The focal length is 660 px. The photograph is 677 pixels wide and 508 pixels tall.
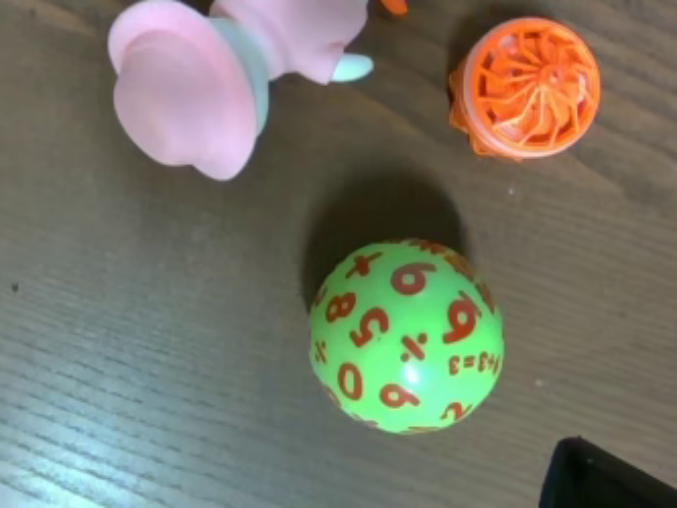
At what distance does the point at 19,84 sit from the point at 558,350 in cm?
24.3

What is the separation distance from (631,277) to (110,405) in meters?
0.219

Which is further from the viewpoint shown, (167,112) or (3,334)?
(3,334)

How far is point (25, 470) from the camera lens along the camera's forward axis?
0.243 meters

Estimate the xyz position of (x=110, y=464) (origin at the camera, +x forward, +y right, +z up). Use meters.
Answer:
(0.250, -0.090, -0.083)

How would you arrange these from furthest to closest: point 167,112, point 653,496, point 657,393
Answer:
point 657,393
point 167,112
point 653,496

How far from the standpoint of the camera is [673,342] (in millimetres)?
303

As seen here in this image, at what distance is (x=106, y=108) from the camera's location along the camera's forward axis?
24.7 centimetres

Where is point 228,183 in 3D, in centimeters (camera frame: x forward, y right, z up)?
(25.9, -4.4, 2.8)

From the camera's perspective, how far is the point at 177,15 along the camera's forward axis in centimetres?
20.1

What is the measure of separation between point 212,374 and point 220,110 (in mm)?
108

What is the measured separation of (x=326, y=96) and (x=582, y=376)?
15.6 centimetres

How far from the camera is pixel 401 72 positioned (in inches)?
10.79

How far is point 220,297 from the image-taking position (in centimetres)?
25.9

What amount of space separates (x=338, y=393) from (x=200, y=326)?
66 millimetres

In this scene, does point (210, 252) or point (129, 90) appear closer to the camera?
point (129, 90)

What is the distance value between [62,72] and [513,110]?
6.78 inches

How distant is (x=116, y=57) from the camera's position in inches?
8.57

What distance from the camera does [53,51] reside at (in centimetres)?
24.2

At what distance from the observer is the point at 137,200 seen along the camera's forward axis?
0.823 feet

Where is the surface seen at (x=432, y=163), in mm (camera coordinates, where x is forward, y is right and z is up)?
(278, 36, 37)

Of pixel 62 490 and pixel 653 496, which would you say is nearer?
pixel 653 496

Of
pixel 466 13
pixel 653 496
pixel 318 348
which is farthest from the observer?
pixel 466 13
